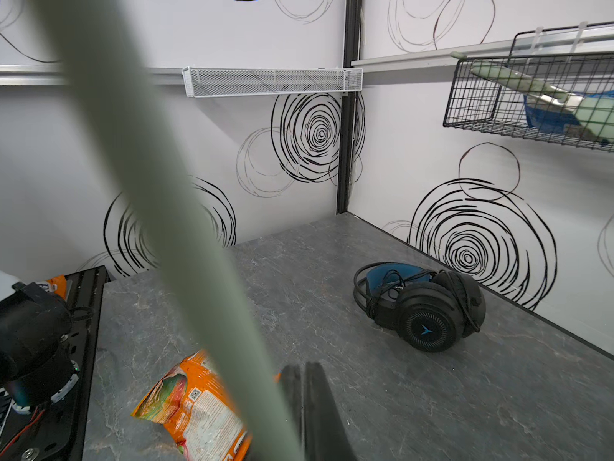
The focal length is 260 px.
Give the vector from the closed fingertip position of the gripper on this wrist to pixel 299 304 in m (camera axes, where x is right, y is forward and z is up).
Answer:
(-0.013, 0.420, -0.089)

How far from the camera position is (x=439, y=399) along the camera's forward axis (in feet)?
1.186

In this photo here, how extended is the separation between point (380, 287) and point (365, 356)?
105 mm

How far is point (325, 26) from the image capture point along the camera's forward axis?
69.9 cm

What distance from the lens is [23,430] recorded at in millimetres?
308

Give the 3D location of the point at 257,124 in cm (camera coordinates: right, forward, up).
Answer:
(-13.6, 70.0, 27.1)

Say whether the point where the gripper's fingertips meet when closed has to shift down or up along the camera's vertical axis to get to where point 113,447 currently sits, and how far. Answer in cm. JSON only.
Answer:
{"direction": "down", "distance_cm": 19.5}

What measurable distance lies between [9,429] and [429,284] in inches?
23.27

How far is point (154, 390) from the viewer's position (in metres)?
0.324

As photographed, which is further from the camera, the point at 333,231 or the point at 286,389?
the point at 333,231

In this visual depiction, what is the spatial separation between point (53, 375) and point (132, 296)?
0.209 metres

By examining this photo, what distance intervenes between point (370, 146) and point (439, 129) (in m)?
0.228

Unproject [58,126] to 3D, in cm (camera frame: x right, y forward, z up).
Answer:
(-48.6, 48.9, 19.1)

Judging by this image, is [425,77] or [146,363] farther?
[425,77]

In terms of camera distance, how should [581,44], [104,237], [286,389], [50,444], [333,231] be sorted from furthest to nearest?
[333,231]
[104,237]
[581,44]
[50,444]
[286,389]

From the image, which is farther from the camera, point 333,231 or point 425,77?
point 333,231

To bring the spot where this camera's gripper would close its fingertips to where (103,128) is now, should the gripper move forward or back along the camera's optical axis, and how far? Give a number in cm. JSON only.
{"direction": "back", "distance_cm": 3.7}

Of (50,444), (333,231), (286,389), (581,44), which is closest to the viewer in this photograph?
(286,389)

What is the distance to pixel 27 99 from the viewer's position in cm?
45.4

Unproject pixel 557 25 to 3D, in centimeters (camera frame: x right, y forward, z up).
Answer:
(39.8, 41.8, 30.5)

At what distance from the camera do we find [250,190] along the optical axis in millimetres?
754

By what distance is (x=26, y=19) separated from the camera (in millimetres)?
419

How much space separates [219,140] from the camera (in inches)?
26.01

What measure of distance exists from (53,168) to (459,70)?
0.755 metres

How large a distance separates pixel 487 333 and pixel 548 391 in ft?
0.326

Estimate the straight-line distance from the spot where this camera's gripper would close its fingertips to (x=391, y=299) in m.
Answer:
0.377

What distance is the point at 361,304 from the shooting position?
485 millimetres
